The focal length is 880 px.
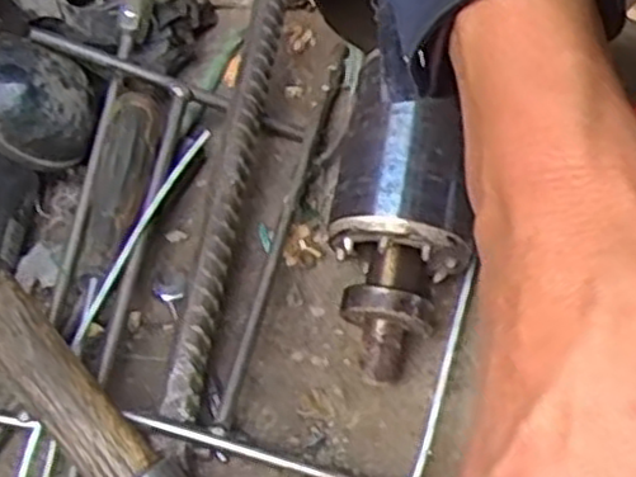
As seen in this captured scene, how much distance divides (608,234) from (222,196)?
1.000 ft

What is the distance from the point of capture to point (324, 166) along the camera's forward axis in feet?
1.72

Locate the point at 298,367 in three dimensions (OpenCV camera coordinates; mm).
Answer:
(-10, 68, 461)

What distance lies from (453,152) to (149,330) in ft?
0.62

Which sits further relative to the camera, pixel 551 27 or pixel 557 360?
pixel 551 27

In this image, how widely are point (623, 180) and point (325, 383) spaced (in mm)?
276

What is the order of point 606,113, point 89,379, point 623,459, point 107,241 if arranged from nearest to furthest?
point 623,459
point 606,113
point 89,379
point 107,241

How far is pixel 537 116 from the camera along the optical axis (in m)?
0.21

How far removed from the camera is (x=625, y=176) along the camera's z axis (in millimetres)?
205

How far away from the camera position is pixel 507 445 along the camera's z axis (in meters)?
0.20

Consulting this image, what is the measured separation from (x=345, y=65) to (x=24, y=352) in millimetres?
276

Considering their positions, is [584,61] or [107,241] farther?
[107,241]

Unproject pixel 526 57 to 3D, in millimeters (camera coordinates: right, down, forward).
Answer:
(51, -45, 218)

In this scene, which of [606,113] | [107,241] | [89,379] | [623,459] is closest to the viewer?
[623,459]

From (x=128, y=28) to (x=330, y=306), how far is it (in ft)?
0.71

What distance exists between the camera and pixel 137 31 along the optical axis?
0.53 metres

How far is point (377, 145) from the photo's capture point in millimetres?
441

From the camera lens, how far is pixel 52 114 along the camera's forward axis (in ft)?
1.60

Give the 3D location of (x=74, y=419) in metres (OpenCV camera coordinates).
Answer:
(-0.109, 0.081, 0.389)

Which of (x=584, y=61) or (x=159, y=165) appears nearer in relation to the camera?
(x=584, y=61)

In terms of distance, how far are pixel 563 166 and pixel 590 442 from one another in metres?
0.06

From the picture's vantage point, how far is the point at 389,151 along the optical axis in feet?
1.43

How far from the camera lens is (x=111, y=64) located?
51.1 centimetres
